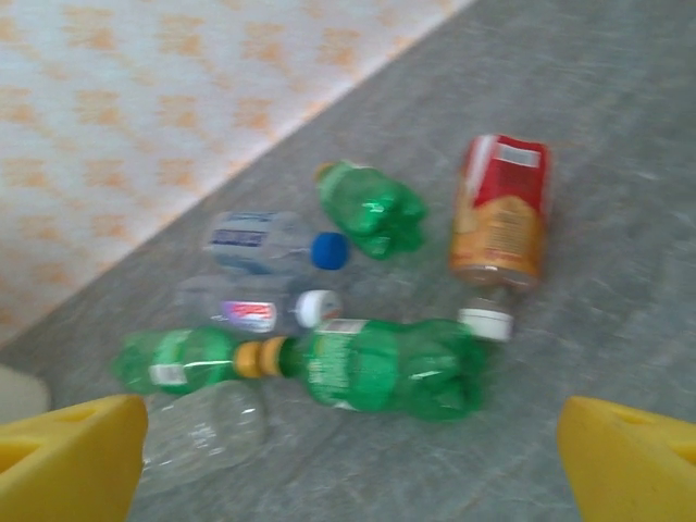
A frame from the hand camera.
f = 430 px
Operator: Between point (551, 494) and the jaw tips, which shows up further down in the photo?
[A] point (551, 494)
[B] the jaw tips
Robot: [A]
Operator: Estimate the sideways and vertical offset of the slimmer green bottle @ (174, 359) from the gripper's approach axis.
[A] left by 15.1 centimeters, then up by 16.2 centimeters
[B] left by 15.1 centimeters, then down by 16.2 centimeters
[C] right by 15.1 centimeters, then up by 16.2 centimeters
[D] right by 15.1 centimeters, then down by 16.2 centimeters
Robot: [B]
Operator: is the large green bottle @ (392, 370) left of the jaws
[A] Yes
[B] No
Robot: [B]
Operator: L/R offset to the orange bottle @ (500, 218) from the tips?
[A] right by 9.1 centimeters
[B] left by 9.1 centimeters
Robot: [A]
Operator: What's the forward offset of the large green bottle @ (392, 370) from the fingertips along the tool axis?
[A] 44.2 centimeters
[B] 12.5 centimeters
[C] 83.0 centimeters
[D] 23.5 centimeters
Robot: [B]
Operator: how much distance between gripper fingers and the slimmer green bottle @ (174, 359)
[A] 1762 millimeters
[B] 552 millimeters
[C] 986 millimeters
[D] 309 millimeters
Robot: [D]
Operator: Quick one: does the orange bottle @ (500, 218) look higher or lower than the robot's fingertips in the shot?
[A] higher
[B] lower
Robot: [A]
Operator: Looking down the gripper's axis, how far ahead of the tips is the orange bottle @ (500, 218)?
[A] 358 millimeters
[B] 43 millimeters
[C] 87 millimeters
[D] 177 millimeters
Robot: [D]
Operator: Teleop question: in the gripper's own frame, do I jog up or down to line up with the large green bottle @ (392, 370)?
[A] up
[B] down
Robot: [B]
